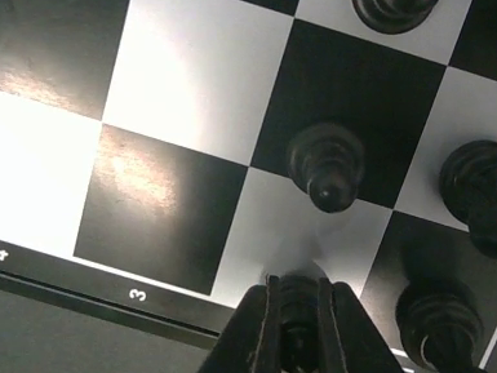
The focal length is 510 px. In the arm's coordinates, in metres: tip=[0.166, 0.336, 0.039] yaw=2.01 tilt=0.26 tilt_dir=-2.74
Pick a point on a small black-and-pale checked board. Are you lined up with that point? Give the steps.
Small black-and-pale checked board: pixel (115, 17)
Spot straight below the gripper: (298, 310)
Error right in the image ≈ -0.035 m
Error up in the image ≈ 0.055 m
Image right, in the arm's axes = (cos(yaw), sin(yaw)) = (cos(2.01), sin(2.01)) = (-0.425, 0.905)
Image up, in the arm's axes = (-sin(yaw), cos(yaw)) = (-0.905, -0.425)
Move = error right × image right + error up × image up = -0.035 × (-0.425, 0.905) + 0.055 × (-0.905, -0.425) = (-0.035, -0.055) m
Target = tip + move = (0.166, 0.336) + (-0.035, -0.055) = (0.131, 0.281) m
Length of the move = √((-0.035)² + (-0.055)²) = 0.065 m
Lined up (within 0.02 m)? 0.065 ≥ 0.02, so no
